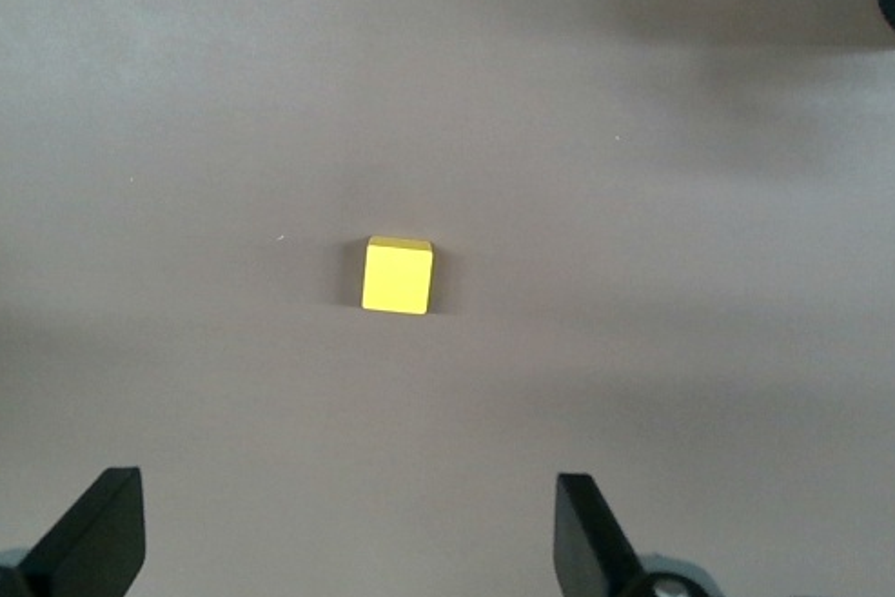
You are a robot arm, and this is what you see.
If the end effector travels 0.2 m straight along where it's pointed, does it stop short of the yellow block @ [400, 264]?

yes

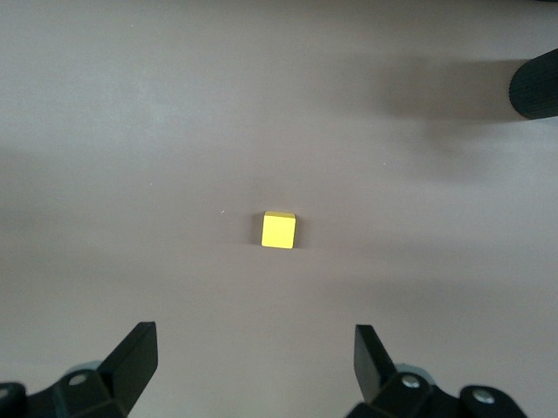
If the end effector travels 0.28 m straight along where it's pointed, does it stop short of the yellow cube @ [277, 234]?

yes

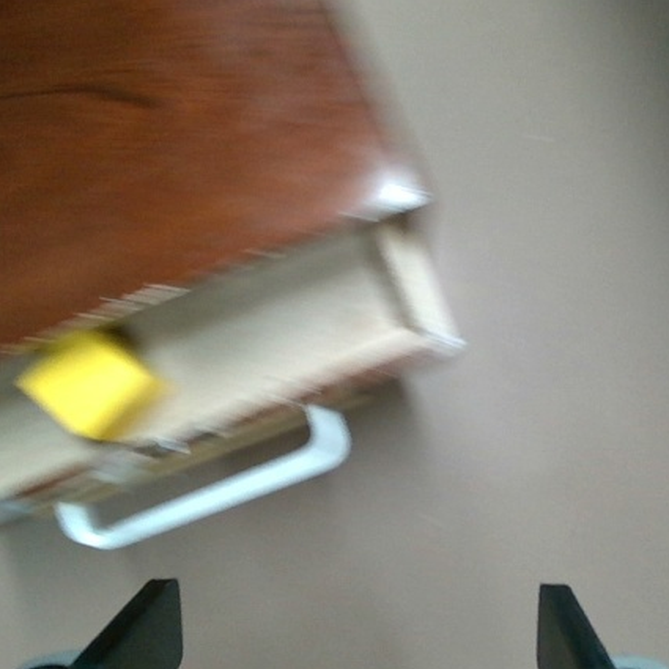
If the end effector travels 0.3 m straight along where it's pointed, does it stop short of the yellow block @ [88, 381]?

no

